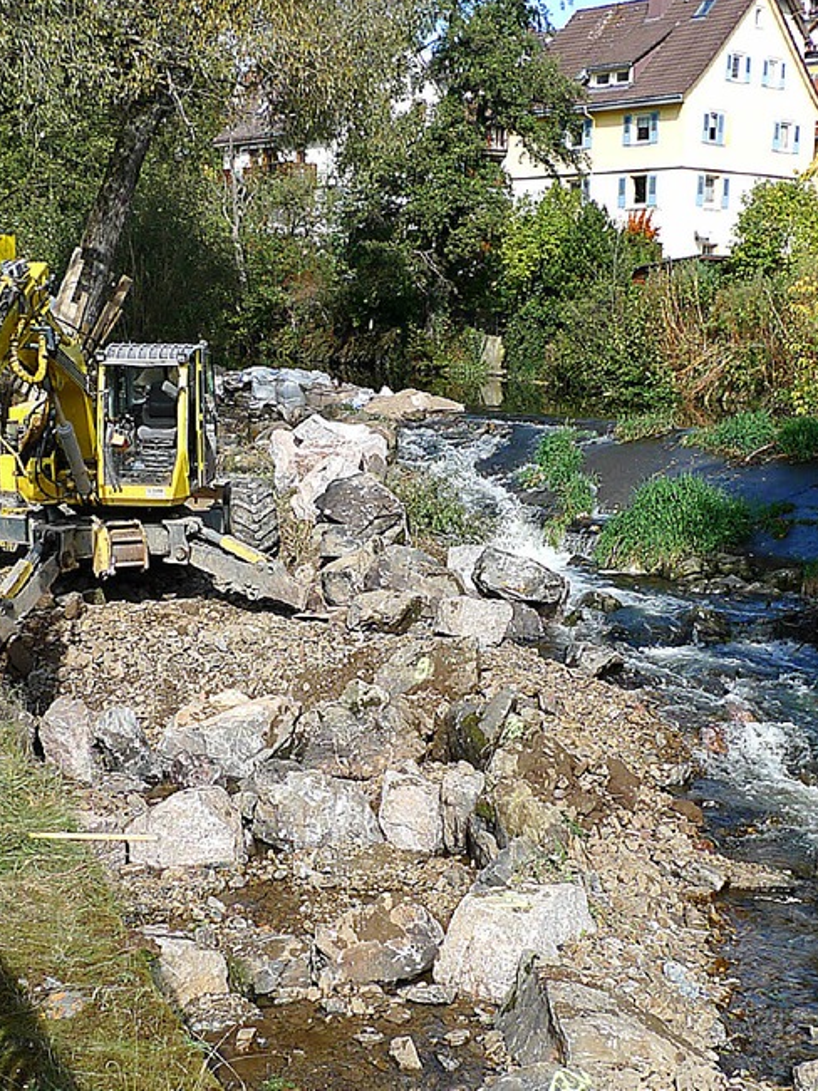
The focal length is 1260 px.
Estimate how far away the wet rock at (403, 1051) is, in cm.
652.3
